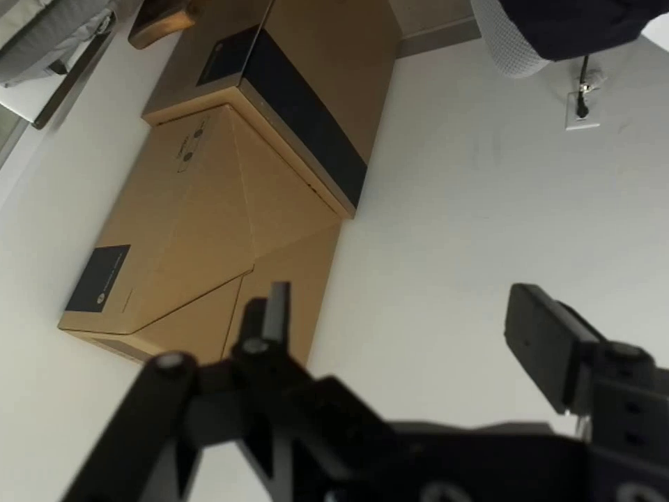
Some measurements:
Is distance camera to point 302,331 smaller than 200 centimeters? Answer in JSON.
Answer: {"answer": true}
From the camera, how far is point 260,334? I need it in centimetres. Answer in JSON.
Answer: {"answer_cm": 13.0}
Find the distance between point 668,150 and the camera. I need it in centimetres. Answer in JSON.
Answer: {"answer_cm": 112.0}
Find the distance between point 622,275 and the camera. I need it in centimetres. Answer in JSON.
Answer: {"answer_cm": 103.9}
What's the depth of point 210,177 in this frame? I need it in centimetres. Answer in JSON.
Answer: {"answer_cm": 111.6}
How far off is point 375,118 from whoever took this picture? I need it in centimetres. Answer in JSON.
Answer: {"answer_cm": 162.5}
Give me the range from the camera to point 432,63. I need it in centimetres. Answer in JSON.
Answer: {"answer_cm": 169.0}
